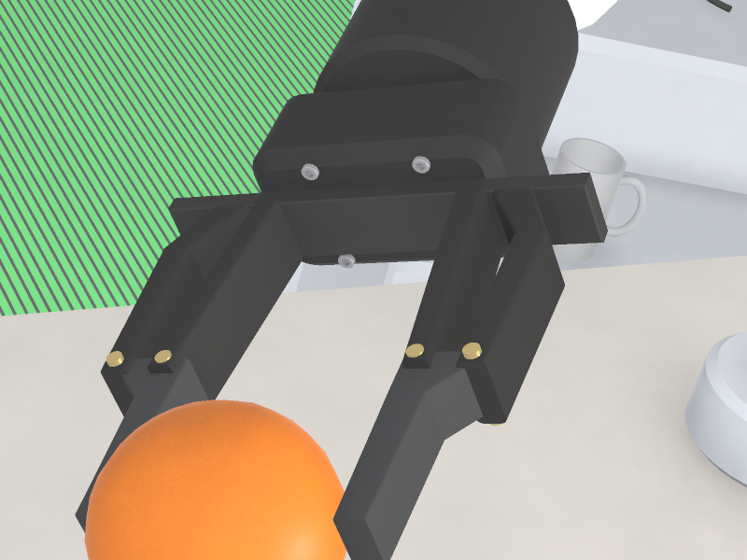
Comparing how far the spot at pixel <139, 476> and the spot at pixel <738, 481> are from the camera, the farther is the spot at pixel <738, 481>.
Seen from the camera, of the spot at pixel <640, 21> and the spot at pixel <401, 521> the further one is the spot at pixel <640, 21>.
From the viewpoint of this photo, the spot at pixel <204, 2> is 3064 mm away.
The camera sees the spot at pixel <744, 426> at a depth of 817 mm.
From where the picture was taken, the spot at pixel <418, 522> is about 763 mm away.
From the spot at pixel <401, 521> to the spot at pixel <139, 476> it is 63 mm.
